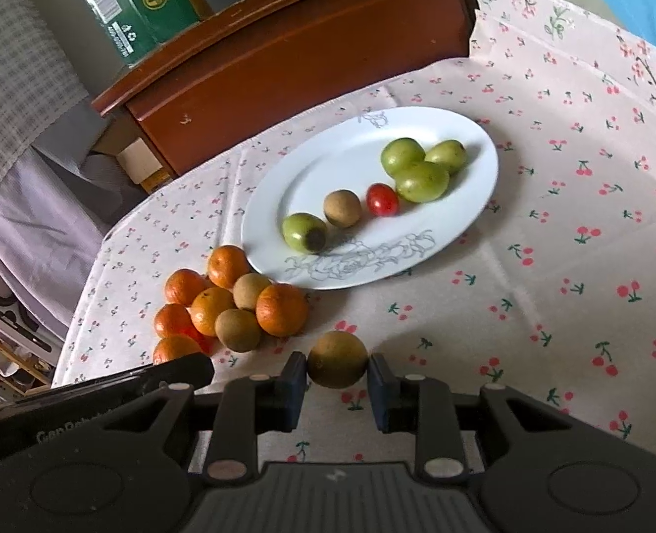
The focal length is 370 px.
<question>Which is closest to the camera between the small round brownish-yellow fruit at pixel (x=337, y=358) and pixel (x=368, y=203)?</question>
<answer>The small round brownish-yellow fruit at pixel (x=337, y=358) is closer to the camera.</answer>
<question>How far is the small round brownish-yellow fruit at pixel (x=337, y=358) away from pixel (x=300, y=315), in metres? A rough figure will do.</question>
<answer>Approximately 0.08 metres.</answer>
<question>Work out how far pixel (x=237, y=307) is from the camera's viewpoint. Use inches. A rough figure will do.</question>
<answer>I'd estimate 9 inches.</answer>
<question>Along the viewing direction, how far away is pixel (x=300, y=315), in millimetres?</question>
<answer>The depth is 210 millimetres.</answer>
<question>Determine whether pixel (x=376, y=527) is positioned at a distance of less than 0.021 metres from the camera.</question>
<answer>no</answer>
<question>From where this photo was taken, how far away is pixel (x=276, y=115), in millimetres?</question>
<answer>Its depth is about 422 millimetres.</answer>
